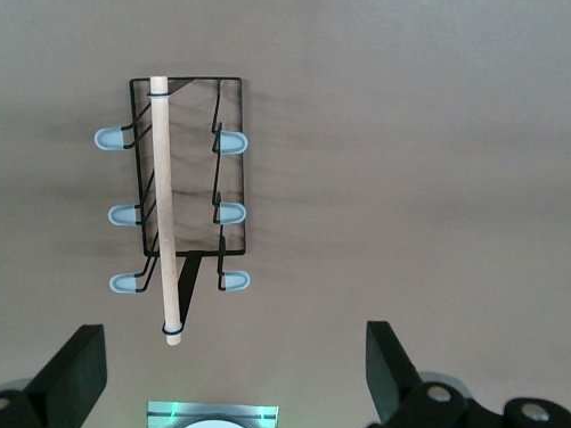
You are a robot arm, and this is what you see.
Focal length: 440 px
(1) In the approach direction, what's the distance between the fingertips and the rod located at 160,82 in mm?
Solution: Around 200mm forward.
(2) How far must I translate sideways so my jaws align with the rod located at 160,82 in mm?
Solution: That's 75mm left.
(3) How far above or below the gripper's pointing line is the rod located at 160,82 in the wrist camera image in mm?
Solution: Looks like 111mm up.
